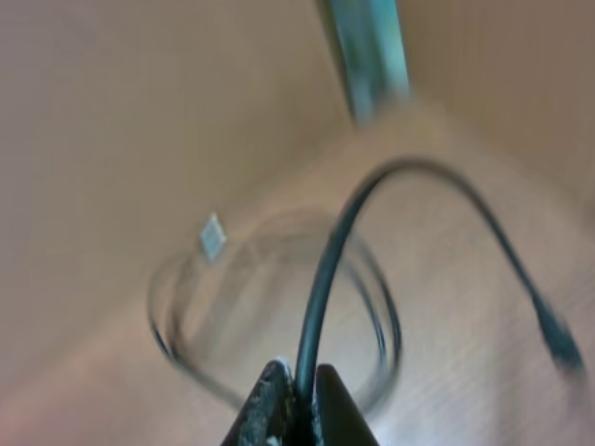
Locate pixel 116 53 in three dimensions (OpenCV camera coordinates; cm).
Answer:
(-12.3, -11.6, 30.4)

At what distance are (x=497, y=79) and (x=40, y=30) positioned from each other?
32.5cm

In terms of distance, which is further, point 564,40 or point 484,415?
point 484,415

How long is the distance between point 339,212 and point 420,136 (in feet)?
0.41

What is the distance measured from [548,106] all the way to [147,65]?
293 millimetres

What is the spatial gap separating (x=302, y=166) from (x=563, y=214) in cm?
25.5

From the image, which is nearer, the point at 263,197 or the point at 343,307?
the point at 343,307

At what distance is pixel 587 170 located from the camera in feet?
1.07

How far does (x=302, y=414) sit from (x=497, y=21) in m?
0.33

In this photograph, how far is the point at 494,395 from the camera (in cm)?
34.1

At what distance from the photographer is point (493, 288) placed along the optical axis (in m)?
0.38

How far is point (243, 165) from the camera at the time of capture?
43.0 centimetres

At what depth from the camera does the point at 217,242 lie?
482 millimetres

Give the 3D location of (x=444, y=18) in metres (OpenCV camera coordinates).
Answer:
(0.120, -0.167, 0.355)

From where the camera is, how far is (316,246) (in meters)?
0.46

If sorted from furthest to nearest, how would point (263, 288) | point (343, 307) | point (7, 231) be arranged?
point (263, 288), point (343, 307), point (7, 231)

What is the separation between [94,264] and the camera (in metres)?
0.41

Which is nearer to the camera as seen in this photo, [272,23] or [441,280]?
[272,23]

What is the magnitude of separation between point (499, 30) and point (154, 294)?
406 millimetres

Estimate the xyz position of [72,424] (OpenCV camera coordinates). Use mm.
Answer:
(-227, 205, 451)

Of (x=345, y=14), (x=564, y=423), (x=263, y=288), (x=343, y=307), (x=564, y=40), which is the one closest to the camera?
(x=564, y=40)

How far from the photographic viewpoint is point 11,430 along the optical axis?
47.1 cm

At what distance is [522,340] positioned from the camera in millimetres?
354
